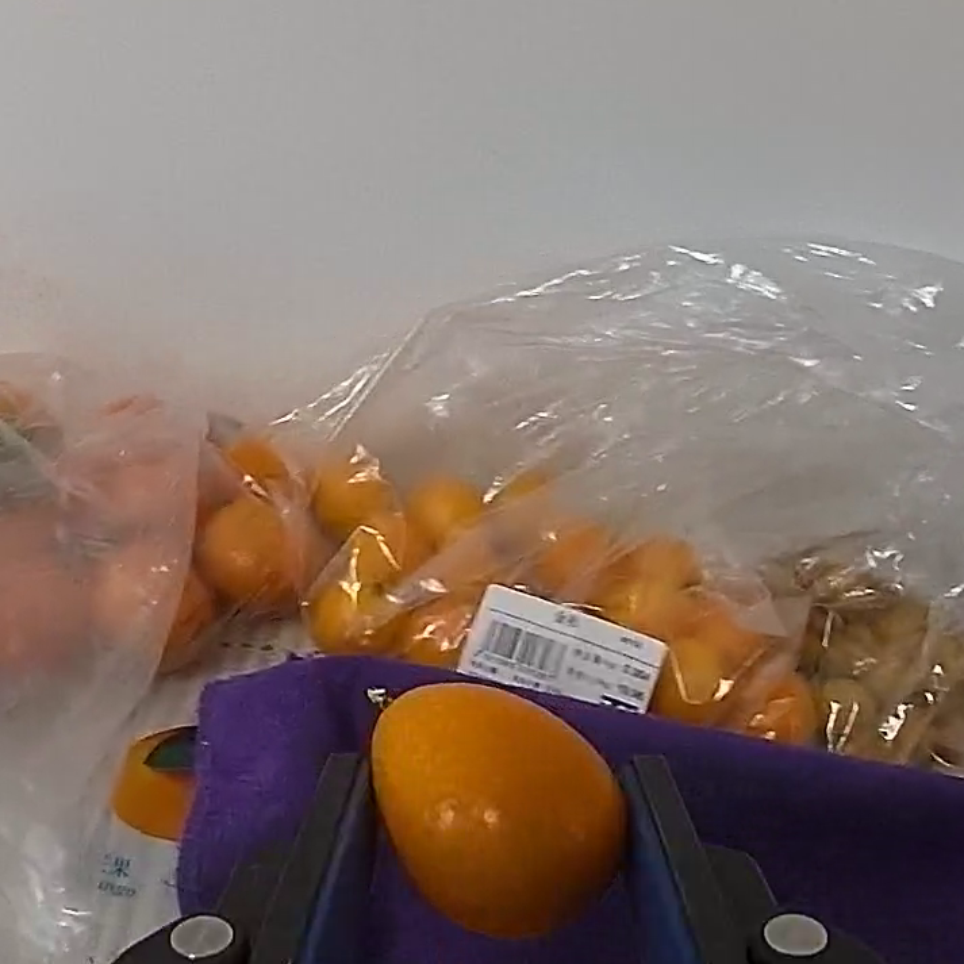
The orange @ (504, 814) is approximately 30 millimetres in width.
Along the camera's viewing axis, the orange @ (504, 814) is 100 millimetres out.
